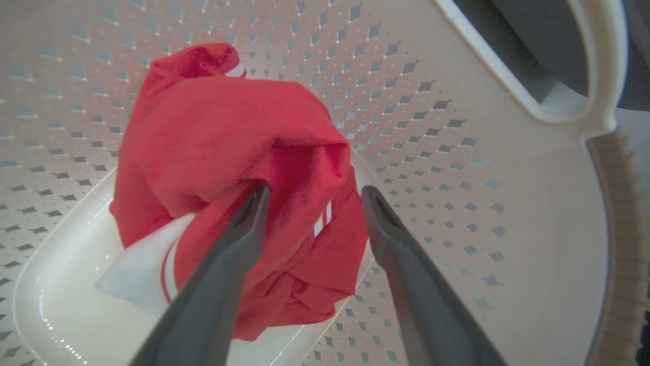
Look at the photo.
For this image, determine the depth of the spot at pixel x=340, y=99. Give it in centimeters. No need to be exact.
17 cm
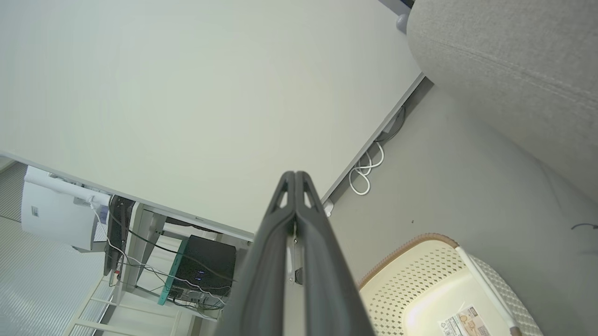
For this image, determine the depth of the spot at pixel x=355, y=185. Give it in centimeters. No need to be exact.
92 cm
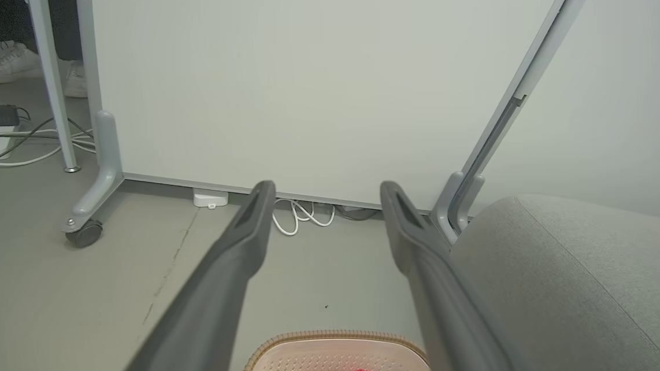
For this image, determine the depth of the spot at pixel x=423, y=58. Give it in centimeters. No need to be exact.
64 cm
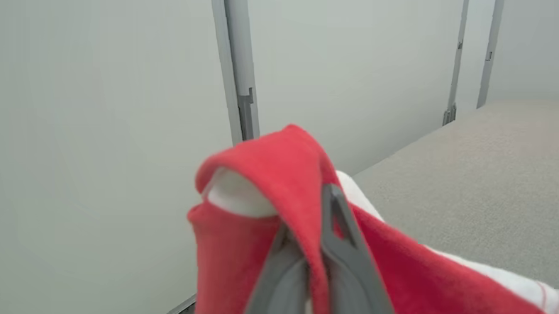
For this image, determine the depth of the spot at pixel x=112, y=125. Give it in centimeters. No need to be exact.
59 cm
